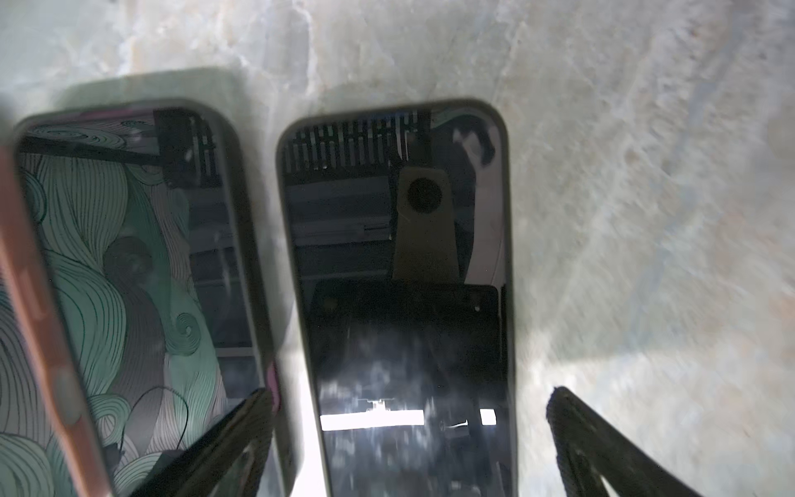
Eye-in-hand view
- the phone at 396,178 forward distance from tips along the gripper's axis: 3.3 cm.
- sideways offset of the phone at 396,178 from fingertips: Left: 0.3 cm.
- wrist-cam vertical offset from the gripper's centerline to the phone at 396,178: Up: 6.4 cm.
